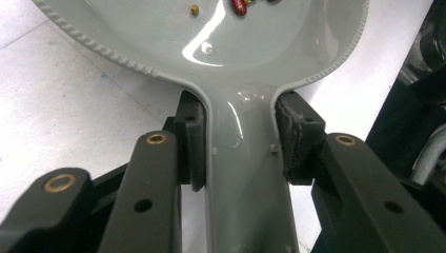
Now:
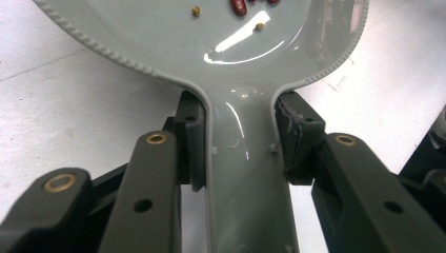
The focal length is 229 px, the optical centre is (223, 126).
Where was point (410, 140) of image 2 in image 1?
[384, 82]
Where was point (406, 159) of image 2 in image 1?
[382, 103]
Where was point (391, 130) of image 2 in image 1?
[364, 75]
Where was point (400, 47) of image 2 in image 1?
out of view
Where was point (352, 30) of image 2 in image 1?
moved
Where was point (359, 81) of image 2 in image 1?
hidden
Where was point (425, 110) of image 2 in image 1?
[396, 46]
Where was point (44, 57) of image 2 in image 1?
out of view
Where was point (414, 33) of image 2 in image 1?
out of view
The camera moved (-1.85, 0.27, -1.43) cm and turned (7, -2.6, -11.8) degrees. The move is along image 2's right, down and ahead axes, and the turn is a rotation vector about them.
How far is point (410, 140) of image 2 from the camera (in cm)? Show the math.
Match in image 1: (384, 82)
Lens distortion: small
Corrected for the turn = (384, 82) rotated by (-7, 2.6, 11.8) degrees = (402, 145)
Shift in x = 402 - 410 = -8 px, too small to triangulate
Depth by eye: about 19.8 cm
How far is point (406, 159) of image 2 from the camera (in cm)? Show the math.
Match in image 1: (382, 103)
Lens distortion: small
Corrected for the turn = (382, 103) rotated by (-7, 2.6, 11.8) degrees = (397, 166)
Shift in x = 397 - 406 = -9 px, too small to triangulate
Depth by eye: about 19.0 cm
